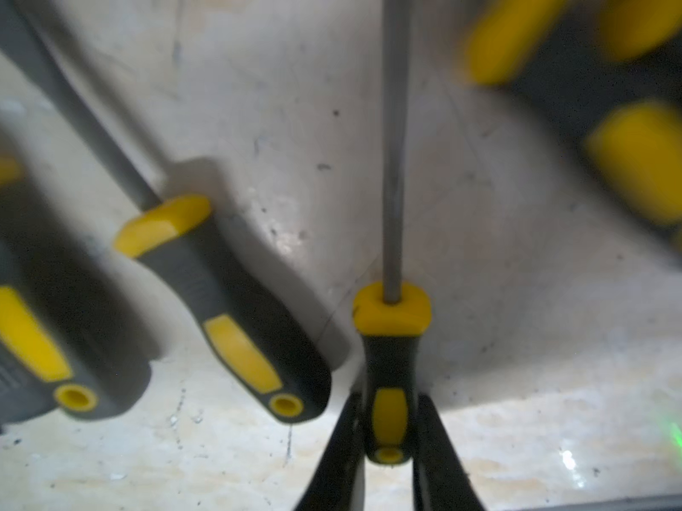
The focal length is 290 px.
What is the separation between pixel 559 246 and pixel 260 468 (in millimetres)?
124

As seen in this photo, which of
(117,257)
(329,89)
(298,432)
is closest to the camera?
(329,89)

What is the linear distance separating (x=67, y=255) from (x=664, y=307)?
0.14 metres

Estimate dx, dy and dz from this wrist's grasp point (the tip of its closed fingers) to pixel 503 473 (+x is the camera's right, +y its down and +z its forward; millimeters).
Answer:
(48, 31, 14)

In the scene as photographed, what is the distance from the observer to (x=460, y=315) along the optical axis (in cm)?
7.0

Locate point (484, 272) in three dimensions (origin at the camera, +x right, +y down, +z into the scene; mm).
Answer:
(33, 4, 63)

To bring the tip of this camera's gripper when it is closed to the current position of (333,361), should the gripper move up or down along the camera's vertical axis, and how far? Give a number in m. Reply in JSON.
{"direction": "up", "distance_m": 0.022}

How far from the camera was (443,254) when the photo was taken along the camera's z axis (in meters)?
0.06

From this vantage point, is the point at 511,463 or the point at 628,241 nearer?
the point at 628,241

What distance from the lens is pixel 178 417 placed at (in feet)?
0.33

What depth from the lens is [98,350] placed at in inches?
2.85

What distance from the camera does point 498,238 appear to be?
0.06 metres

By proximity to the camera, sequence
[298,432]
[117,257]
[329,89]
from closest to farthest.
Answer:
1. [329,89]
2. [117,257]
3. [298,432]

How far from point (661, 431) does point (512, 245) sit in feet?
0.33

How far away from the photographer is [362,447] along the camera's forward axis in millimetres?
81

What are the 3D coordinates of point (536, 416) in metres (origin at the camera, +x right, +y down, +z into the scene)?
(0.065, 0.050, 0.088)

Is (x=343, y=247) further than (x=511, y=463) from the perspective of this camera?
No

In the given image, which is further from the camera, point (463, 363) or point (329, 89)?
point (463, 363)

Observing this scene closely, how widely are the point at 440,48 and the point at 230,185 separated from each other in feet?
0.14

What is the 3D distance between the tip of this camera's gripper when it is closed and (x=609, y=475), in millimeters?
98

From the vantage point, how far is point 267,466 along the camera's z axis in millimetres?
114

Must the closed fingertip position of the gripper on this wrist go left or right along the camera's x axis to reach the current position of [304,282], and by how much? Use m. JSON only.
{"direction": "left", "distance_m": 0.025}

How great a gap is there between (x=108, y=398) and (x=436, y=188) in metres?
0.09

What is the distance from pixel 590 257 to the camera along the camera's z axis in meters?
0.06

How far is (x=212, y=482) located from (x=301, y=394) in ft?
0.28

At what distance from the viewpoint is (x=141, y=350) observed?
3.32 inches

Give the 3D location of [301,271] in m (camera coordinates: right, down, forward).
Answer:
(-0.008, 0.003, 0.067)
